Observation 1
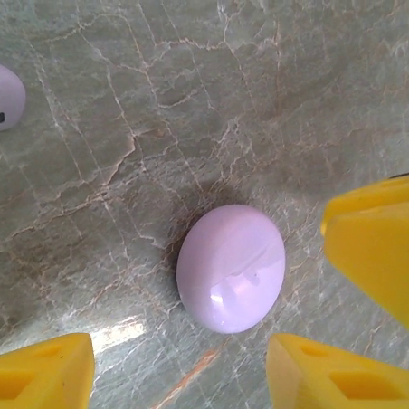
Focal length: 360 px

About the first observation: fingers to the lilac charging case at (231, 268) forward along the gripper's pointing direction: 3 centimeters.
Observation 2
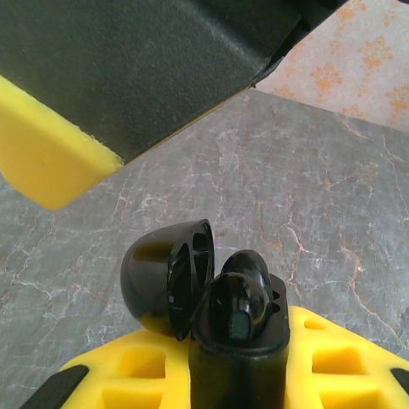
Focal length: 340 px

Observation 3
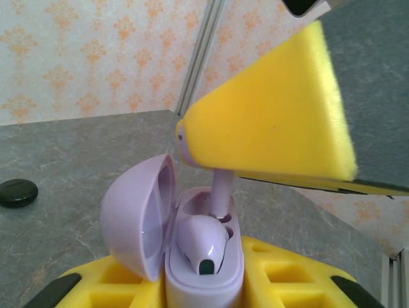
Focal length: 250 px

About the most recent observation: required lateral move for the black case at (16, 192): Left.
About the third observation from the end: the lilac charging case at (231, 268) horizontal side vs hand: Right.
